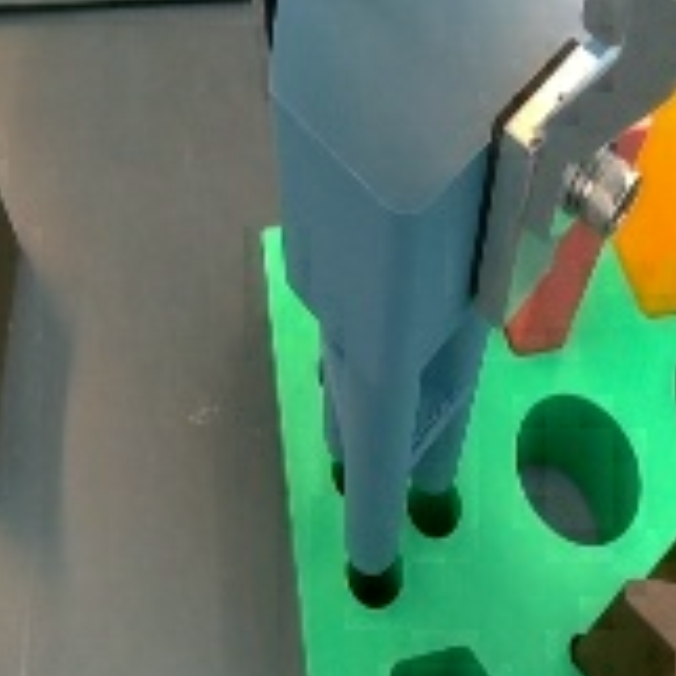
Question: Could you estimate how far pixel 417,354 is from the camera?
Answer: 144 mm

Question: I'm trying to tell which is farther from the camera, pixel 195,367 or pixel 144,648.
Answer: Pixel 195,367

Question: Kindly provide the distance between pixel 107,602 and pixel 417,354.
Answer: 206 mm

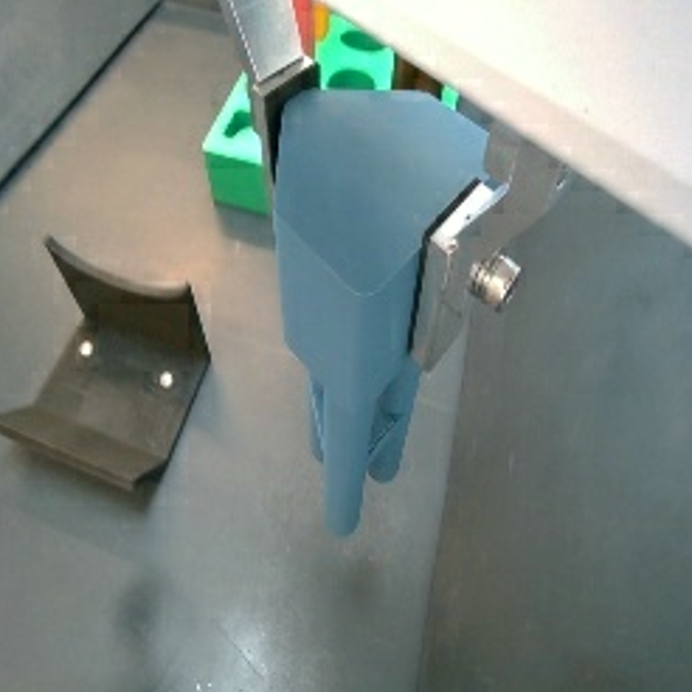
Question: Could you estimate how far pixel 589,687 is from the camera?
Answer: 202 mm

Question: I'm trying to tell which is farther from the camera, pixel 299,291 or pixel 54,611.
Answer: Pixel 54,611

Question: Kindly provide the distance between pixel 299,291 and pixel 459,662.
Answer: 213 mm

